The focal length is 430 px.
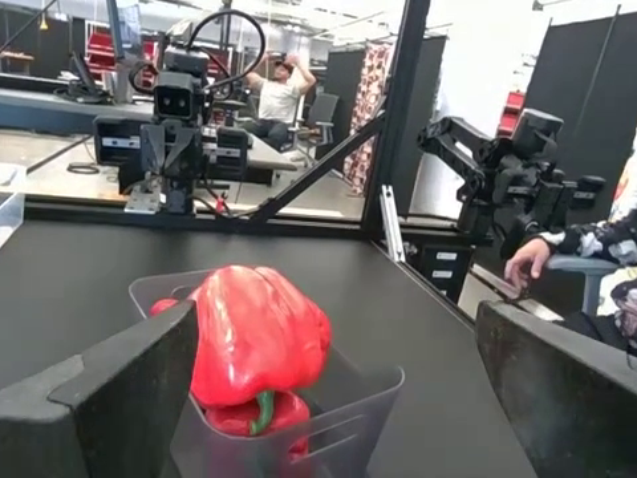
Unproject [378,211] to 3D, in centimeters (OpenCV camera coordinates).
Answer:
(11.4, -5.2, 82.9)

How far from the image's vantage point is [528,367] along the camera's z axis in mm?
87

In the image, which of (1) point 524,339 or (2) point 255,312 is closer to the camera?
(1) point 524,339

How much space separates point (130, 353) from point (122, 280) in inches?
19.23

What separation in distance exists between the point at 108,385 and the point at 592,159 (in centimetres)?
292.7

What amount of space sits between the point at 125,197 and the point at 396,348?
0.579 meters

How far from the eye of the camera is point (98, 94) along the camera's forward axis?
103.6 centimetres

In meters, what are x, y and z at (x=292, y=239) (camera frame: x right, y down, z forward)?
(-0.047, 0.001, 0.764)

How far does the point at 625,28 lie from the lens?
92.61 inches

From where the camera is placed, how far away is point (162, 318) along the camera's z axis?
0.301ft

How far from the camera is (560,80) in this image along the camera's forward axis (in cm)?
279.3

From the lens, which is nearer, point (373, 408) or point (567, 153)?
point (373, 408)

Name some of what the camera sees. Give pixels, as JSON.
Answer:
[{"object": "patterned sleeve", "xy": [625, 239]}]

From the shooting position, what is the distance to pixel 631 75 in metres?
2.281

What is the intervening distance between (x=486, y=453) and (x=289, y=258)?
0.406 m

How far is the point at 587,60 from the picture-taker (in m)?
2.598

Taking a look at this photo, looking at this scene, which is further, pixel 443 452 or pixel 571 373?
pixel 443 452

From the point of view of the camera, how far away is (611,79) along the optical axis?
7.883 ft
